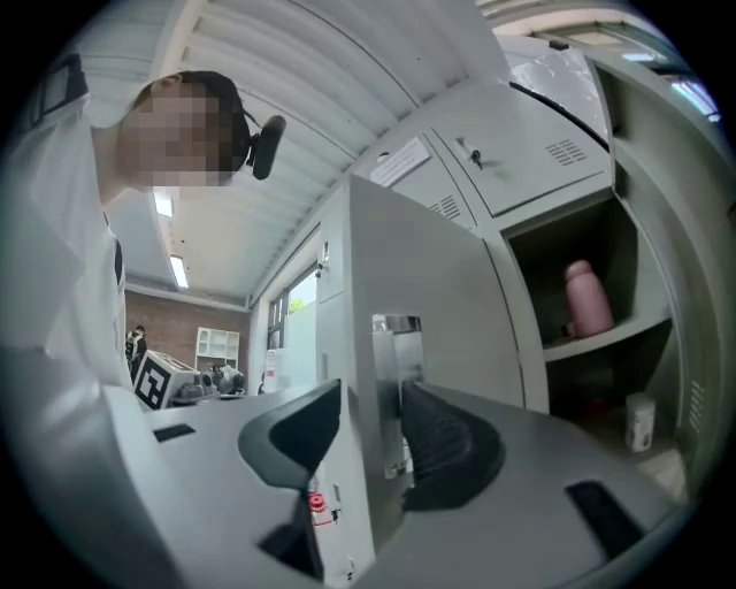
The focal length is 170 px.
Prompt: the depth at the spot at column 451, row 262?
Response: 15.7 centimeters.

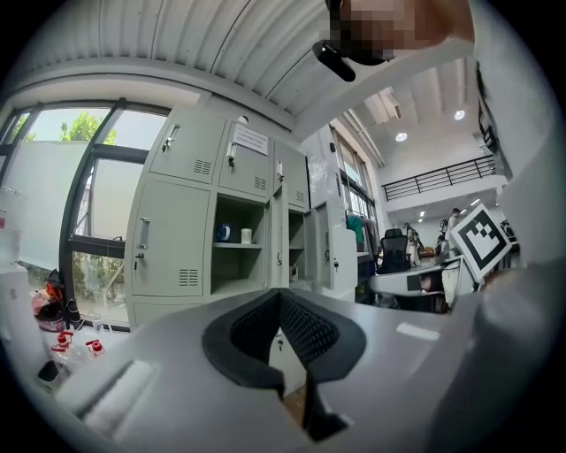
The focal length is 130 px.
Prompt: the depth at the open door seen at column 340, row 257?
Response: 92.4 centimeters.

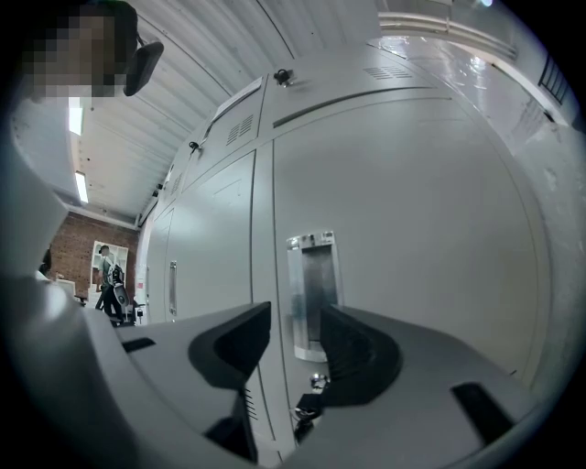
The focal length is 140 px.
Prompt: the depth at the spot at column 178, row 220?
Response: 26.0 centimeters.

